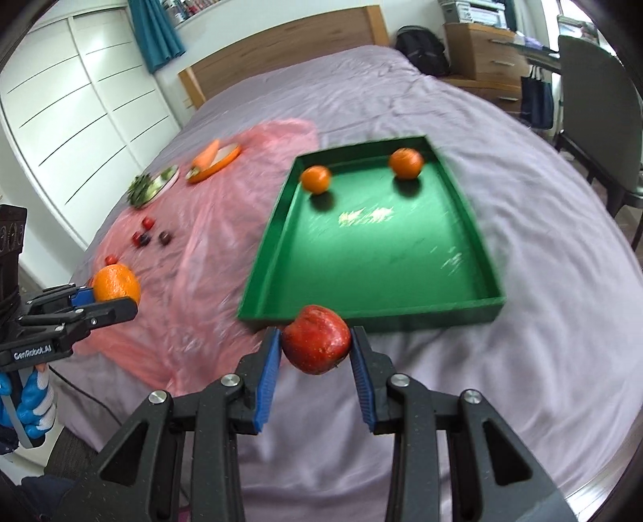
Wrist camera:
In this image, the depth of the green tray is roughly 234 millimetres.
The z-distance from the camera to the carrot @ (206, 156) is 574 millimetres.
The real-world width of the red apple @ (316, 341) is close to 29 millimetres.
